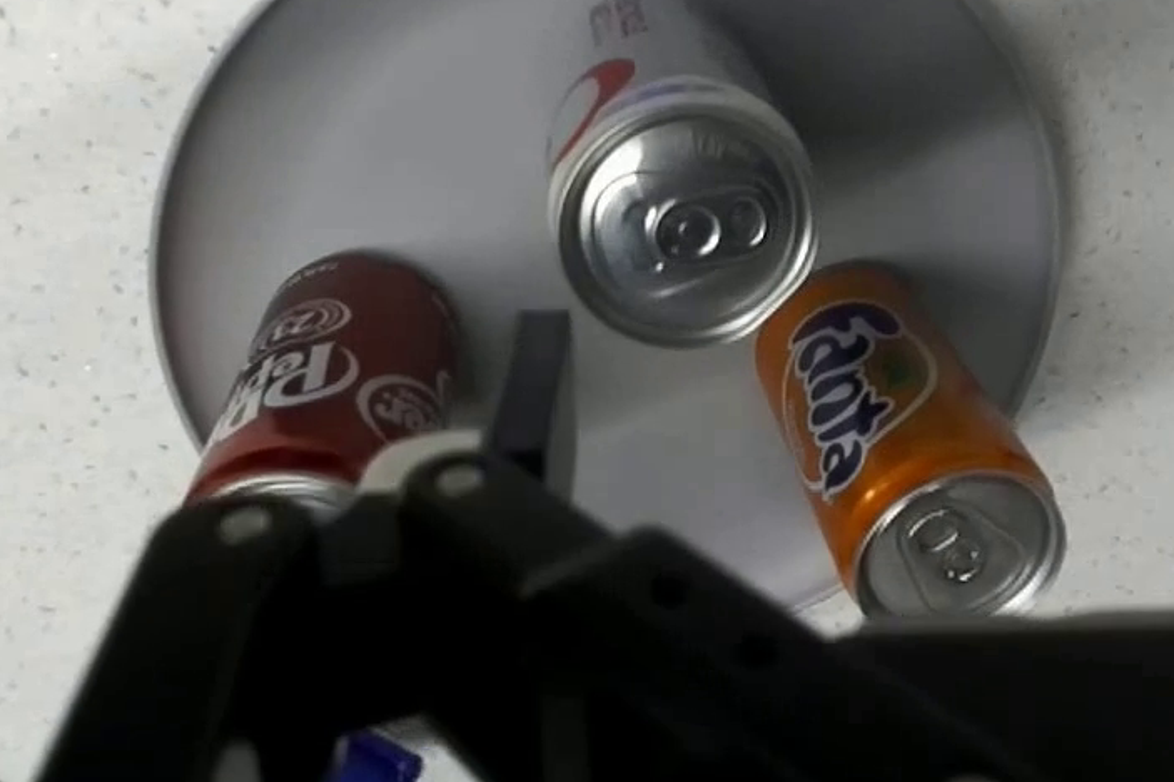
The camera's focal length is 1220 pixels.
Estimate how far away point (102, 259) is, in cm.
35.0
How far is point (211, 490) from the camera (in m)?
0.263
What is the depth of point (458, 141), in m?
0.343
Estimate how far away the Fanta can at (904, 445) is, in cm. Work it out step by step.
Physical span ≈ 5.2 cm
Edges: (806, 486), (997, 407)
Span in pixels = √((997 - 806)² + (486 - 407)²) = 207 px
Depth = focal length · physical span / span in pixels = 1220 · 5.2 / 207 = 30.6 cm
